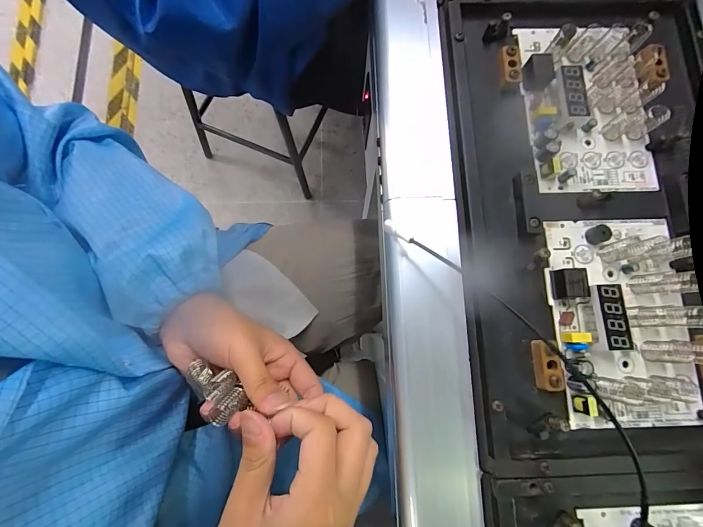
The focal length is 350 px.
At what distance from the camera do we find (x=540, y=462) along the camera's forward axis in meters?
0.207

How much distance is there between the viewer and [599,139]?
0.261m

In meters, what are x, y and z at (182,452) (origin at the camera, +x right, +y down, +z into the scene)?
(-0.142, 0.159, 0.294)

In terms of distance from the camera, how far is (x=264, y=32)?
0.310 metres

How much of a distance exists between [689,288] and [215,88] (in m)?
0.643

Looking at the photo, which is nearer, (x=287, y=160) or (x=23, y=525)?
(x=23, y=525)

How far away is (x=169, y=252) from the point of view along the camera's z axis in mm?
249

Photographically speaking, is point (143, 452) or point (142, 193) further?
point (142, 193)

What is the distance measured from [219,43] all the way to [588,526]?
0.444 m

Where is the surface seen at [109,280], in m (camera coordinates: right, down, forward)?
(-0.167, 0.012, 0.242)

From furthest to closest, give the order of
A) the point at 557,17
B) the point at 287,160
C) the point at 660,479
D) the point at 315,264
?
the point at 287,160 → the point at 315,264 → the point at 557,17 → the point at 660,479

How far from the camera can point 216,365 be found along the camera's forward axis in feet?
0.798

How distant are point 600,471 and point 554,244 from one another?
0.142 meters

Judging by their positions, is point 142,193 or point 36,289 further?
point 142,193

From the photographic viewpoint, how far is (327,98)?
0.627m

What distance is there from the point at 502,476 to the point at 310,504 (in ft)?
0.378

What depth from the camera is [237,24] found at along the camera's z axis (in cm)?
28.5

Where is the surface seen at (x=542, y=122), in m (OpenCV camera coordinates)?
(0.142, -0.105, 0.260)

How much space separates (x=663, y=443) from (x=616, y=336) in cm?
7.6

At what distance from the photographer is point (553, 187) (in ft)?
0.824

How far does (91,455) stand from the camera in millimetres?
200

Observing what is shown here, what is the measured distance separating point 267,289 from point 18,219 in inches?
9.44

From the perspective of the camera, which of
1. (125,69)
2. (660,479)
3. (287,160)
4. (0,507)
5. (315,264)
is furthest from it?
(125,69)
